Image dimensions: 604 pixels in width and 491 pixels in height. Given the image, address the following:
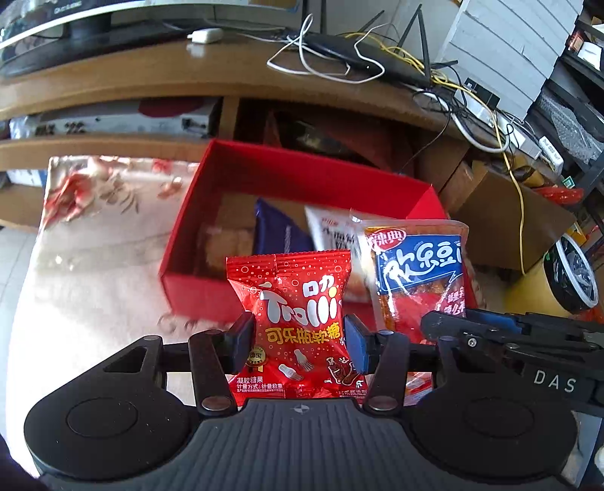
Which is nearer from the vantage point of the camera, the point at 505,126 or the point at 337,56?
the point at 337,56

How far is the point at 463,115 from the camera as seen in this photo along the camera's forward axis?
0.439 m

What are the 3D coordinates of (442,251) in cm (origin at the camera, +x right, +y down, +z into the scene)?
(9.7, -0.2, 17.7)

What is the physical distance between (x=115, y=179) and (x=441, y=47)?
2.574ft

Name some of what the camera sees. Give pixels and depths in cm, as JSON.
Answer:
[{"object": "red box", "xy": [242, 181], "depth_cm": 33.1}, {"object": "dark blue packet", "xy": [278, 234], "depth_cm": 27.2}, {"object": "red Trolli gummy packet", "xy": [293, 302], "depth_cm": 15.1}, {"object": "white-wrapped snack", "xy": [328, 230], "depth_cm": 30.9}, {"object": "pale biscuit pack", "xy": [227, 246], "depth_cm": 26.2}]

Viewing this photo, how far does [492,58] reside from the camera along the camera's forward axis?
49.6 cm

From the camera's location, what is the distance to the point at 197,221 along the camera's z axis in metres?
0.257

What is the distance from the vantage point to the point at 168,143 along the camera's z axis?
297 millimetres

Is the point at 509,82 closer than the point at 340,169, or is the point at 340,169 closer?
the point at 340,169

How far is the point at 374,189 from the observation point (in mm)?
346

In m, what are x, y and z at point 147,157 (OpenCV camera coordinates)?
(-0.197, -0.124, 0.306)

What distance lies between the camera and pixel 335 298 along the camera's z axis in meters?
0.151

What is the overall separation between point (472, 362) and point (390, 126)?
52.2 centimetres

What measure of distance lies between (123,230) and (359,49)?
477 millimetres

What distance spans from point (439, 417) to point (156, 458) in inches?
2.39

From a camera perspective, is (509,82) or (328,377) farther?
(509,82)

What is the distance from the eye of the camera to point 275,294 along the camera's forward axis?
15.2 centimetres

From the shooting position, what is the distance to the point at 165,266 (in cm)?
18.6
